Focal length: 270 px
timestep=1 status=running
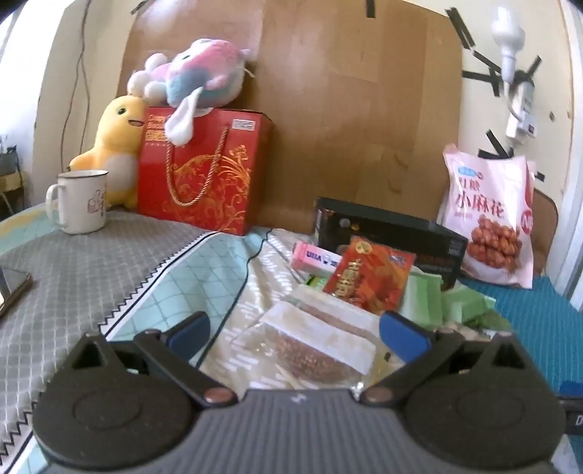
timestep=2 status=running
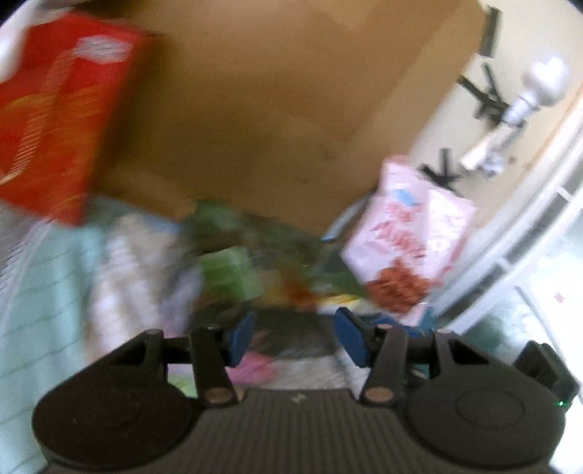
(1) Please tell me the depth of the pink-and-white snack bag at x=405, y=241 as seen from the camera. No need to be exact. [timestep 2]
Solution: 37 cm
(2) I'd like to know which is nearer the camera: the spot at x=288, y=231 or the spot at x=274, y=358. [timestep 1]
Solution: The spot at x=274, y=358
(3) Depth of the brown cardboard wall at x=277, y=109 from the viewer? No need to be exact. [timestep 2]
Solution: 29 cm
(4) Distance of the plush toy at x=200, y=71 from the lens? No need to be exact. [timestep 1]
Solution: 32 cm
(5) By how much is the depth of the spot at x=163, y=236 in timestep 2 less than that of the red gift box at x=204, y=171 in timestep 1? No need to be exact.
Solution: 13 cm
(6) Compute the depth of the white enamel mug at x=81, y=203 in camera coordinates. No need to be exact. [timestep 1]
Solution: 29 cm
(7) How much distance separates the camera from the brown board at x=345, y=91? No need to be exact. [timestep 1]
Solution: 43 cm
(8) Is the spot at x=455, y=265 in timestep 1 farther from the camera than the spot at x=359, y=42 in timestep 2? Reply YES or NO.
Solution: YES
